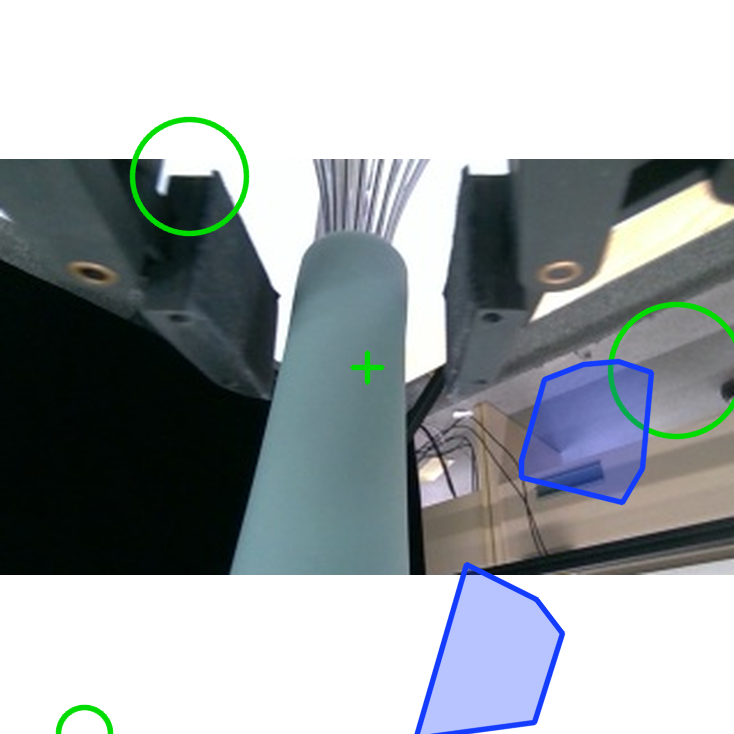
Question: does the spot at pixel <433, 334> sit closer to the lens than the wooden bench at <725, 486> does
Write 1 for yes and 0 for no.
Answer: 1

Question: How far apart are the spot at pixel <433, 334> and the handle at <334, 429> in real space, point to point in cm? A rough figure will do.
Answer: ~48 cm

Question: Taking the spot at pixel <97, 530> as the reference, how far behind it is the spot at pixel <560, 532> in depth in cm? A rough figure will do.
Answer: ~54 cm

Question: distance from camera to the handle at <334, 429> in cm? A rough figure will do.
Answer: ~8 cm

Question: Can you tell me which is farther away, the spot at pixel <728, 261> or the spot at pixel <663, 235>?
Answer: the spot at pixel <728, 261>

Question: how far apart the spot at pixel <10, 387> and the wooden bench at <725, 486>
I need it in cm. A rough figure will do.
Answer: ~145 cm

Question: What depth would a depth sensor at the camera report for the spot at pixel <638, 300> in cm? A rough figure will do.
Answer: ~133 cm

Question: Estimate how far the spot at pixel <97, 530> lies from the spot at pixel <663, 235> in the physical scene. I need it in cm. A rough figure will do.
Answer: ~85 cm

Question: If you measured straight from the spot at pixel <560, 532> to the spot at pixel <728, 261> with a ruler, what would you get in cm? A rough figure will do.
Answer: ~84 cm

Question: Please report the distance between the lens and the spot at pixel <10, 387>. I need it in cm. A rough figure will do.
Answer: ~81 cm

